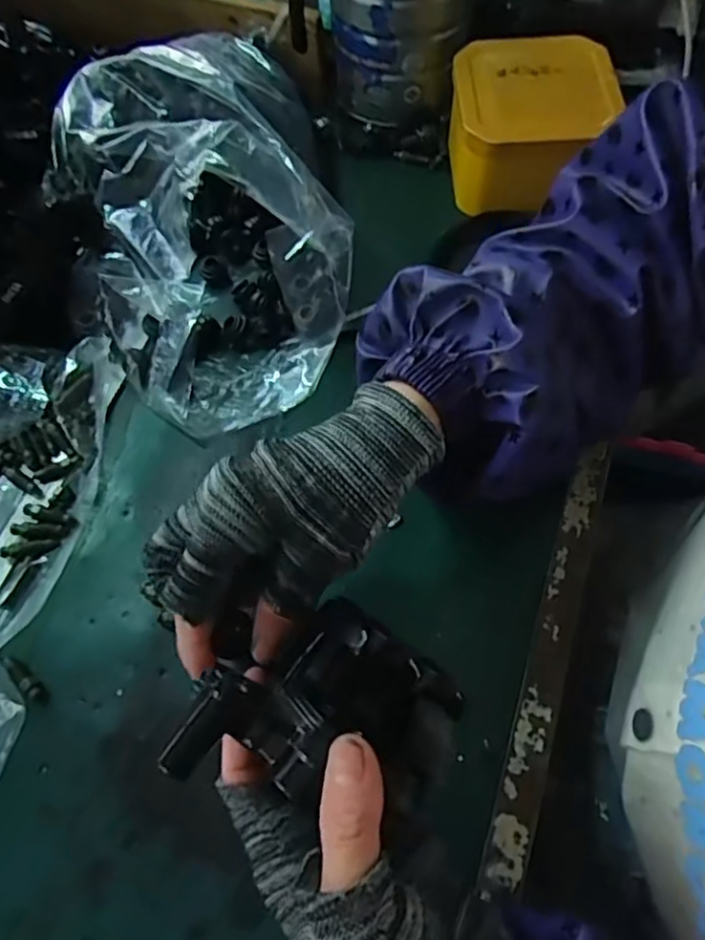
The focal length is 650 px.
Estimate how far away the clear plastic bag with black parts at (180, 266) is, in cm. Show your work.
Edges: (132, 50), (287, 411)
Physical size ≈ 24.4 cm
Size in the image = sqrt((287 - 132)^2 + (411 - 50)^2) = 393 px
Distance from the camera = focal length * physical size / size in the image = 650 * 24.4 / 393 = 40.4 cm
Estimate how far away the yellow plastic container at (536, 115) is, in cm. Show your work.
Edges: (536, 37), (536, 209)
Physical size ≈ 11.5 cm
Size in the image = 209 - 37 = 172 px
Distance from the camera = focal length * physical size / size in the image = 650 * 11.5 / 172 = 43.5 cm
